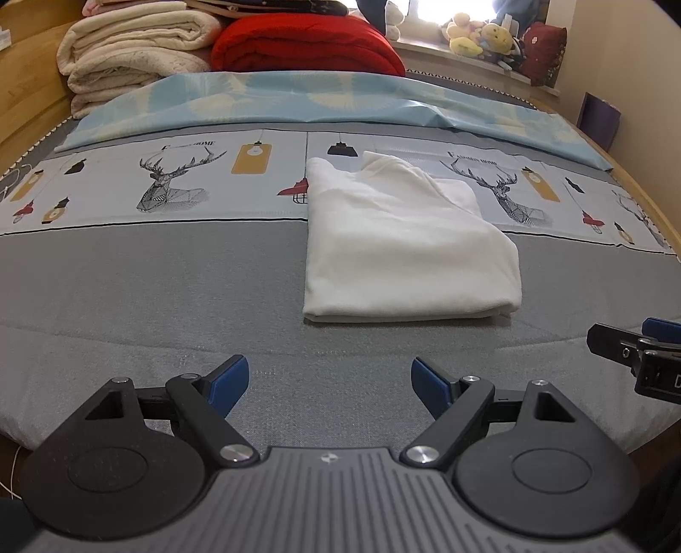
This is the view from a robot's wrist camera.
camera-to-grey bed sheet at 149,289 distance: 0.314 m
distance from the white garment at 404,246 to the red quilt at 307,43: 0.710 m
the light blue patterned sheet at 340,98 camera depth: 0.694 m
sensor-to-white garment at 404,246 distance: 0.325 m
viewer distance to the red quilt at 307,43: 0.663 m
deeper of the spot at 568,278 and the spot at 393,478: the spot at 568,278
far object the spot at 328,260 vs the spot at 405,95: the spot at 405,95
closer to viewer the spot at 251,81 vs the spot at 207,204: the spot at 207,204
